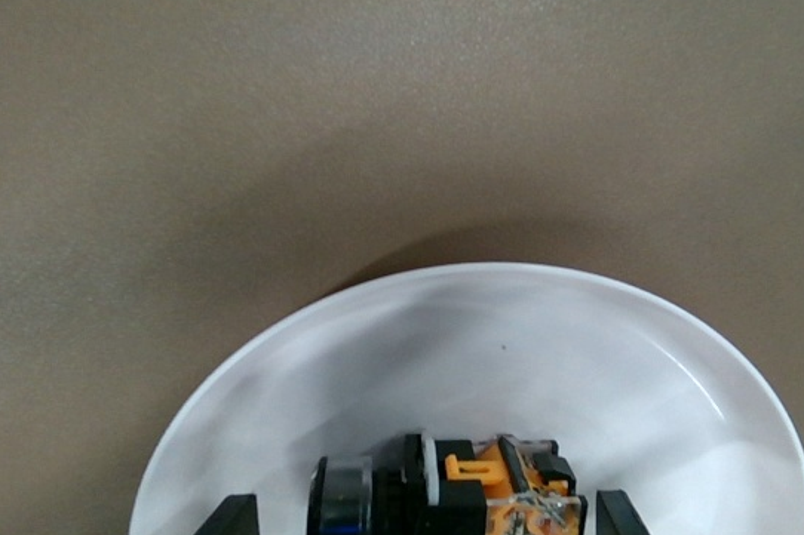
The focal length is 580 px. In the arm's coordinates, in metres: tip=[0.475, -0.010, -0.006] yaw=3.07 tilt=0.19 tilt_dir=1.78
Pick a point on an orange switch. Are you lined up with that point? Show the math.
Orange switch: at (462, 529)
Where the gripper would land: (426, 502)
Gap right in the image ≈ 0.008 m
Gap up in the image ≈ 0.012 m, after correcting for the viewing angle (in raw pixels, the point is below the landing spot)
Image right, in the arm's axes = (cos(yaw), sin(yaw)) = (cos(3.07), sin(3.07)) = (-0.997, 0.072)
Image up, in the arm's axes = (-sin(yaw), cos(yaw)) = (-0.072, -0.997)
Move = gap right × image right + gap up × image up = 0.008 × (-0.997, 0.072) + 0.012 × (-0.072, -0.997) = (-0.009, -0.011) m
Goal = tip + move = (0.475, -0.010) + (-0.009, -0.011) = (0.466, -0.021) m
Length of the move = √((-0.009)² + (-0.011)²) = 0.014 m
Lined up (within 0.02 m)? 0.014 < 0.02, so yes
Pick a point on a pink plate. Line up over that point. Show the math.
Pink plate: at (476, 351)
Where the gripper would land: (426, 502)
Gap right in the image ≈ 0.014 m
Gap up in the image ≈ 0.046 m
Image right, in the arm's axes = (cos(yaw), sin(yaw)) = (cos(3.07), sin(3.07)) = (-0.997, 0.072)
Image up, in the arm's axes = (-sin(yaw), cos(yaw)) = (-0.072, -0.997)
Move = gap right × image right + gap up × image up = 0.014 × (-0.997, 0.072) + 0.046 × (-0.072, -0.997) = (-0.017, -0.045) m
Goal = tip + move = (0.475, -0.010) + (-0.017, -0.045) = (0.458, -0.055) m
Length of the move = √((-0.017)² + (-0.045)²) = 0.048 m
Lined up before moving (within 0.02 m)? 0.048 ≥ 0.02, so no
